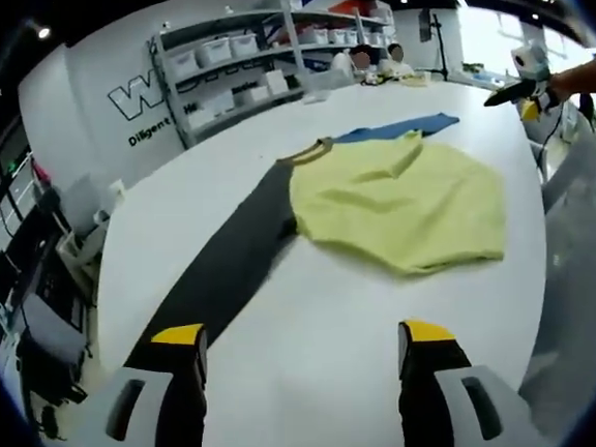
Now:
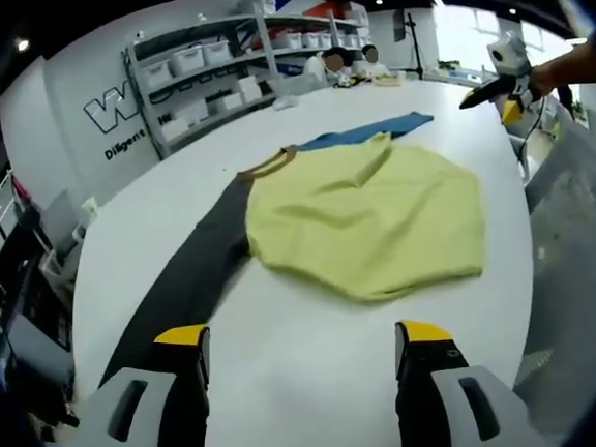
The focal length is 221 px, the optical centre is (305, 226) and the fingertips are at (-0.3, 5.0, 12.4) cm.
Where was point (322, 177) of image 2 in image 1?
[360, 167]
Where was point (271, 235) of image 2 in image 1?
[317, 215]
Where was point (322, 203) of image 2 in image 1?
[361, 190]
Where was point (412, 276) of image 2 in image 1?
[444, 255]
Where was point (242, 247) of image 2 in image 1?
[289, 226]
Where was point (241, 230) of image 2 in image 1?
[287, 210]
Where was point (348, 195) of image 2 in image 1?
[384, 184]
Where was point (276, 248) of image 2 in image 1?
[323, 227]
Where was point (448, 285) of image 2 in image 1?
[475, 265]
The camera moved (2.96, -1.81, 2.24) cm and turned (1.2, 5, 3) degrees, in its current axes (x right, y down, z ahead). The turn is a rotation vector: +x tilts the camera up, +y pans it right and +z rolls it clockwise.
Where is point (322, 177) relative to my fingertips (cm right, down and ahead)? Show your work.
Match in image 1: (360, 167)
Lens distortion: too large to triangulate
Estimated depth ≈ 33.1 cm
Right of the camera ≈ 2.6 cm
Down from the camera ≈ -7.5 cm
From the fingertips = (right, down, depth) − fingertips = (2.6, -7.5, 33.1) − (-0.3, 5.0, 12.4) = (2.9, -12.5, 20.7) cm
Between the fingers? no
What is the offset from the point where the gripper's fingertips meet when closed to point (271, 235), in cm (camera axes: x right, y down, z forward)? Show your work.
Match in image 1: (317, 215)
Lens distortion: small
With the camera's turn undone = (317, 215) rotated by (-1.2, -5, -3) degrees = (297, 220)
Shift in x = 297 − 271 = 26 px
Pixels from centre = 297 − 305 = -8 px
Depth = (focal length × move right − pixels from centre × move ahead) ÷ shift = (221 × 2.96 − (-8) × 2.24) ÷ 26 = (654.16 − (-17.92)) ÷ 26 = 672.08 ÷ 26 = 25.8 cm
Right of the camera = (x − centre x) × depth ÷ focal length = (271 − 305) × 25.8 ÷ 221 = -4.0 cm
Down from the camera = (y − centre y) × depth ÷ focal length = (235 − 226) × 25.8 ÷ 221 = 1.1 cm
From the fingertips = (right, down, depth) − fingertips = (-4.0, 1.1, 25.8) − (-0.3, 5.0, 12.4) = (-3.7, -3.9, 13.4) cm
Between the fingers? no
